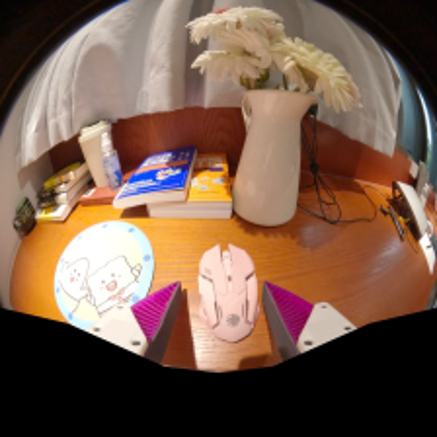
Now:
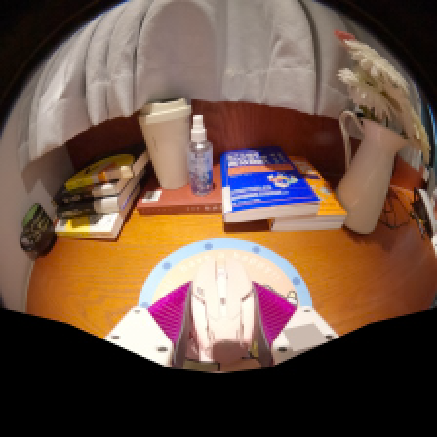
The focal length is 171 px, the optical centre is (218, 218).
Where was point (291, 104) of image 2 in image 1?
[156, 108]
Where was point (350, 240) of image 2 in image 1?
[238, 230]
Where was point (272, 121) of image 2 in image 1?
[185, 124]
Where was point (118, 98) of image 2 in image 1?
[61, 129]
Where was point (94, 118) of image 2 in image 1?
[51, 142]
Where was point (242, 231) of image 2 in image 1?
[133, 216]
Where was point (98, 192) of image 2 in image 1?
[58, 189]
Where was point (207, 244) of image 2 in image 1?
[104, 225]
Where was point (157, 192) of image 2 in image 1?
[92, 189]
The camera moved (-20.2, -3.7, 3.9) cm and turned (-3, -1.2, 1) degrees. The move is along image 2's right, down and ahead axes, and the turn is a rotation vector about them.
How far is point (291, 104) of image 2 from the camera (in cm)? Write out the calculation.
Same point in image 1: (156, 108)
Lens distortion: too large to triangulate
Depth by eye ≈ 17.9 cm
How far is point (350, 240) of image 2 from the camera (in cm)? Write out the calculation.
Same point in image 1: (238, 230)
Lens distortion: too large to triangulate
Depth by eye ≈ 24.1 cm
